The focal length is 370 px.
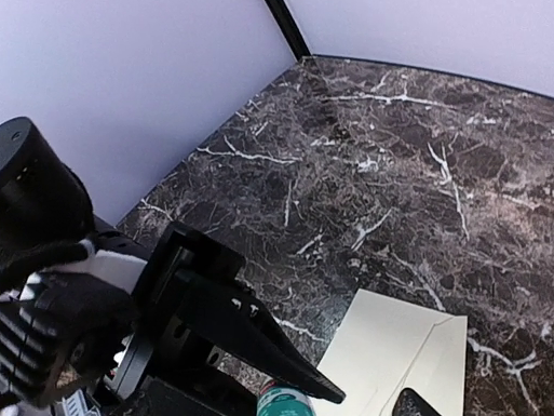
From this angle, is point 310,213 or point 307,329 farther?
point 310,213

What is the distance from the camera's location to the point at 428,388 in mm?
285

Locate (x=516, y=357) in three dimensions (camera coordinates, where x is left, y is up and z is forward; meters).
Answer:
(-0.216, -0.131, 0.266)

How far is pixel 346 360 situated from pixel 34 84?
698 millimetres

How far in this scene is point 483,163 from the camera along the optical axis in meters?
0.42

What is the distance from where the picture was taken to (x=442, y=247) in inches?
14.77

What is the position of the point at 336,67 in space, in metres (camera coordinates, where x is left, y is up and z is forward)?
(-0.126, 0.299, 0.745)

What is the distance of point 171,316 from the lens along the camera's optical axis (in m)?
0.15

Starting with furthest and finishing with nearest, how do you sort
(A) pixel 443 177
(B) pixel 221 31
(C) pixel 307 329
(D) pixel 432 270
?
(B) pixel 221 31 > (A) pixel 443 177 > (C) pixel 307 329 > (D) pixel 432 270

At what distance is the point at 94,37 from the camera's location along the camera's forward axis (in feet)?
2.01

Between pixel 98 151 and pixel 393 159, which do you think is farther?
pixel 98 151

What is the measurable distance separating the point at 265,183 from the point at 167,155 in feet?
1.04

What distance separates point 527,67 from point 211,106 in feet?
2.13

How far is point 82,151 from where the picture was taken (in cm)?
68.2

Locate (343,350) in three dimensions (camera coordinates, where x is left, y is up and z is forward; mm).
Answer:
(-68, -142, 349)

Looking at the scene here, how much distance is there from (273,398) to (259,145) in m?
0.58

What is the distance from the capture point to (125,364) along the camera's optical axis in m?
0.14

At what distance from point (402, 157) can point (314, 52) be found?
19.89 inches

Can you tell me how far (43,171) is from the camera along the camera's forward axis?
6.03 inches

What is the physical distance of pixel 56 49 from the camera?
0.58 metres

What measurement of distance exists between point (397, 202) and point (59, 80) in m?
0.64

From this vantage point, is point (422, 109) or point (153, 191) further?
point (153, 191)

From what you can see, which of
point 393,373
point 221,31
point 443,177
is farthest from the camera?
point 221,31
